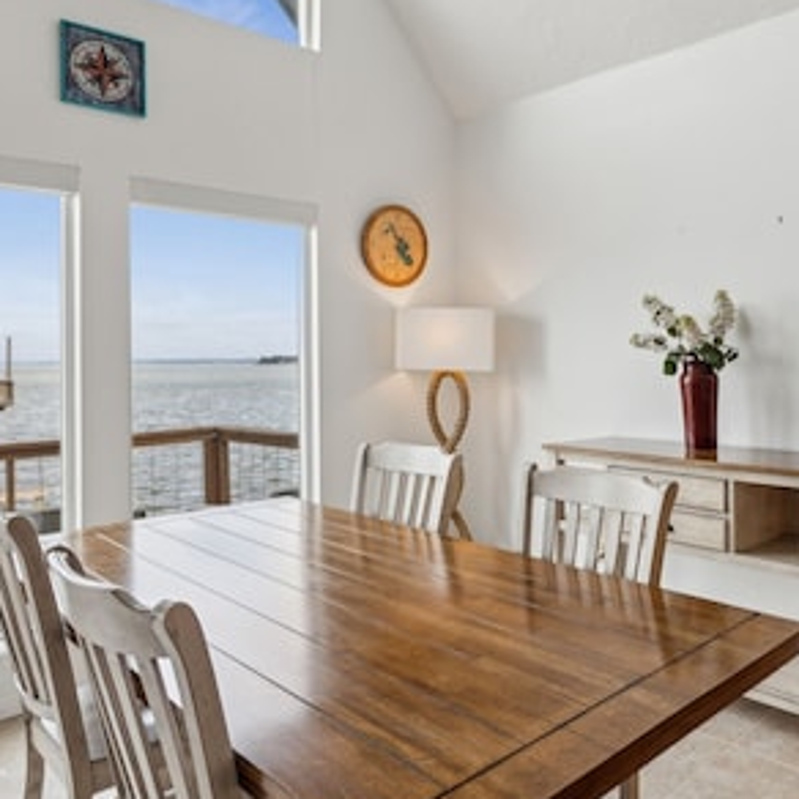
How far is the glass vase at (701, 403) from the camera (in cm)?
296.7
